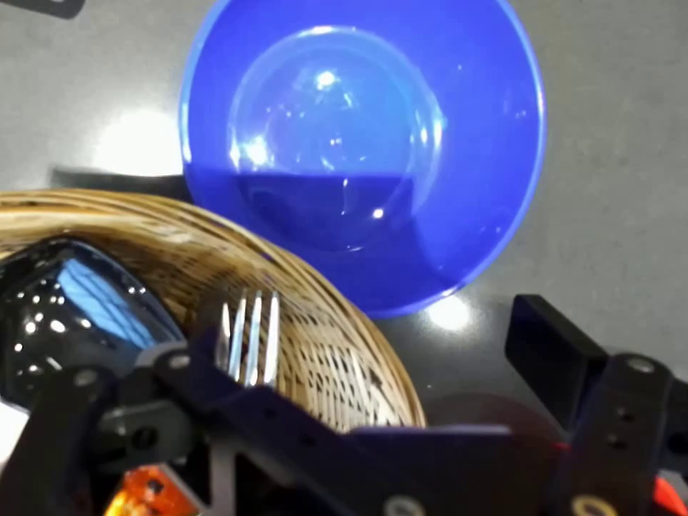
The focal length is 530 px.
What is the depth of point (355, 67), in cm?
23.5
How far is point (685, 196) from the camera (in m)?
0.272
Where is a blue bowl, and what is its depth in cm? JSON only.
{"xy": [361, 113], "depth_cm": 23.7}
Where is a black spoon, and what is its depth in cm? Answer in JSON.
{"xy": [49, 312], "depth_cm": 15.5}
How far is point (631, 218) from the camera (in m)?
0.267
